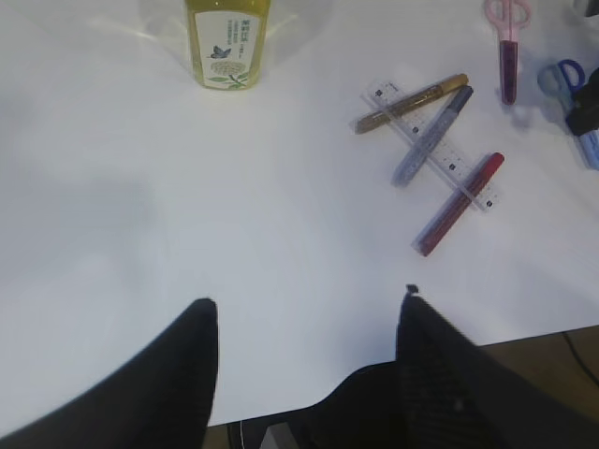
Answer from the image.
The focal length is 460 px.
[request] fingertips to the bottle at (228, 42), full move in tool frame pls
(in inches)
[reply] left by 2.2 / up by 2.6 / forward by 10.2
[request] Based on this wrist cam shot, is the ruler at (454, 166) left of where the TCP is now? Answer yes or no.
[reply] no
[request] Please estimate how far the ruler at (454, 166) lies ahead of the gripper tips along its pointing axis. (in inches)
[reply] 13.1
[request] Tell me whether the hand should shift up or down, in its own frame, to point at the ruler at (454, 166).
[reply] down
